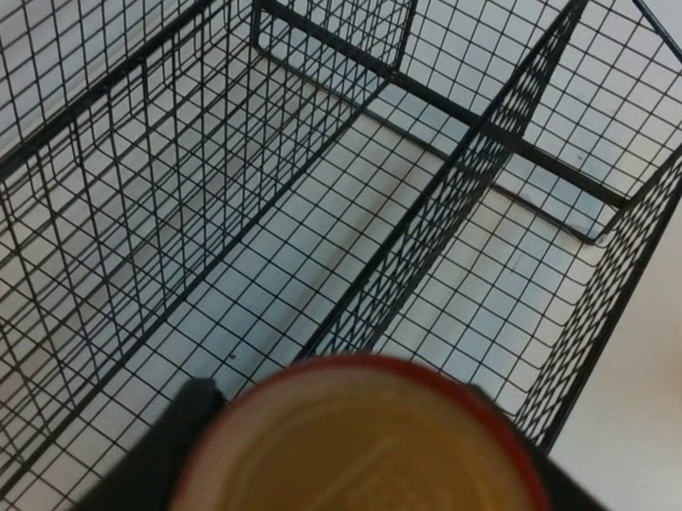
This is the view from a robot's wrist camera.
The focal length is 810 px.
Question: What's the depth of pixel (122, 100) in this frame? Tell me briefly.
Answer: I'd say 0.452 m.

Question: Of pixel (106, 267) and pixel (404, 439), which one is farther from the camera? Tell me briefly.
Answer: pixel (106, 267)

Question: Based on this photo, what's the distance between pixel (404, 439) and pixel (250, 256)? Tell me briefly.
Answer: 0.334 m or so.

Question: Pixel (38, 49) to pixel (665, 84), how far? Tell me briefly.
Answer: Roughly 0.393 m.

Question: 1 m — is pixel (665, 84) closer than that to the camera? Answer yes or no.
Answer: yes

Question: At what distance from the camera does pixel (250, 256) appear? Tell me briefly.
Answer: Depth: 0.414 m.

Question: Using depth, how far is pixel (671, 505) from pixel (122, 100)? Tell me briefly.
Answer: Estimated: 0.348 m.

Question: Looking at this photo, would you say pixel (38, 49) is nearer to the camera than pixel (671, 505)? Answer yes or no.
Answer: no

